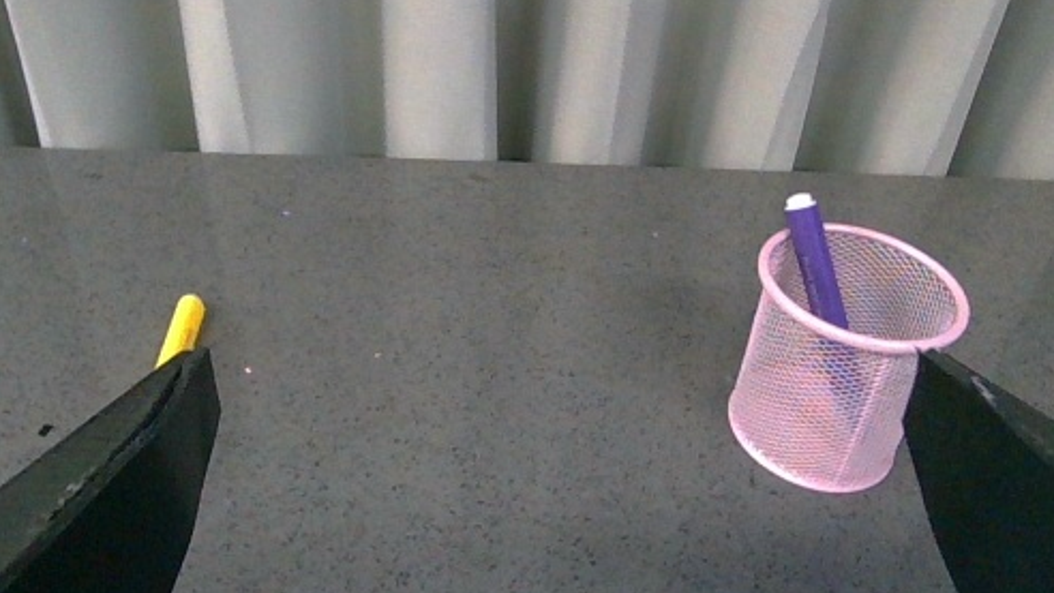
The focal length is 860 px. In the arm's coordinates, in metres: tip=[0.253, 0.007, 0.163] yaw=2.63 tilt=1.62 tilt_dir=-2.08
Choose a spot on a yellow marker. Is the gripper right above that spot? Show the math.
Yellow marker: at (187, 320)
Where the gripper would land: below the image
Error right in the image ≈ -0.164 m
Error up in the image ≈ 0.310 m
Image right, in the arm's axes = (cos(yaw), sin(yaw)) = (cos(2.63), sin(2.63)) = (-0.872, 0.490)
Image up, in the arm's axes = (-sin(yaw), cos(yaw)) = (-0.490, -0.872)
Move = error right × image right + error up × image up = -0.164 × (-0.872, 0.490) + 0.310 × (-0.490, -0.872) = (-0.009, -0.351) m
Target = tip + move = (0.253, 0.007) + (-0.009, -0.351) = (0.244, -0.344) m
Length of the move = √((-0.009)² + (-0.351)²) = 0.351 m
Lined up (within 0.02 m)? 0.351 ≥ 0.02, so no
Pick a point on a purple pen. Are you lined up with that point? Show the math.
Purple pen: at (802, 208)
Where the gripper would land: below the image
Error right in the image ≈ 0.143 m
Error up in the image ≈ 0.265 m
Image right, in the arm's axes = (cos(yaw), sin(yaw)) = (cos(2.63), sin(2.63)) = (-0.872, 0.490)
Image up, in the arm's axes = (-sin(yaw), cos(yaw)) = (-0.490, -0.872)
Move = error right × image right + error up × image up = 0.143 × (-0.872, 0.490) + 0.265 × (-0.490, -0.872) = (-0.255, -0.161) m
Target = tip + move = (0.253, 0.007) + (-0.255, -0.161) = (-0.002, -0.154) m
Length of the move = √((-0.255)² + (-0.161)²) = 0.302 m
Lined up (within 0.02 m)? 0.302 ≥ 0.02, so no
